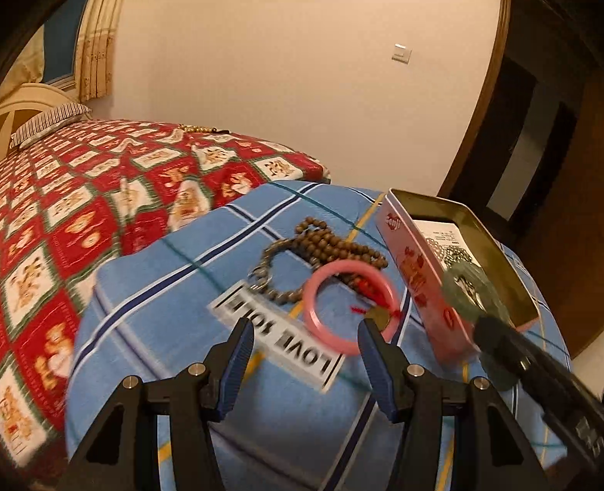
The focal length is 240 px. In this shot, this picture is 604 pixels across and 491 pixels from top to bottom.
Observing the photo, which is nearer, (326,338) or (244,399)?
(244,399)

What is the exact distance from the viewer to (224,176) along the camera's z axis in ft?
1.01

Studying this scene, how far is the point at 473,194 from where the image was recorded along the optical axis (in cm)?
229.5

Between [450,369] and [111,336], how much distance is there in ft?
0.81

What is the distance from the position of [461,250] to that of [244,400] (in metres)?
0.32

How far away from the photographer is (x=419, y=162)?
111.2 cm

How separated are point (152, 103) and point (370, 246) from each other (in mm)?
2231

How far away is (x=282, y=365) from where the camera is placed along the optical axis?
136 mm

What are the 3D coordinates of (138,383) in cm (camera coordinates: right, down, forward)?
(-5.8, 4.7, 5.8)

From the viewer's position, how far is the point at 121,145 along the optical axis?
1.289 feet

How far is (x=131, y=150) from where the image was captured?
0.36 meters

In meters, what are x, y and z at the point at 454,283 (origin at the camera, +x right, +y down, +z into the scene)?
(0.084, 0.019, 0.110)

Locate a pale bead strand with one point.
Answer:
(197, 129)

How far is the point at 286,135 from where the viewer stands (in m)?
1.31

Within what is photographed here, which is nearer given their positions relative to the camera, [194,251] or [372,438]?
[372,438]

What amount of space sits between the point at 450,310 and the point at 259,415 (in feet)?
0.51

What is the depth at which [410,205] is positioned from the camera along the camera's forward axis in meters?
0.28

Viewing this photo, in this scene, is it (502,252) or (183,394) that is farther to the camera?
(502,252)
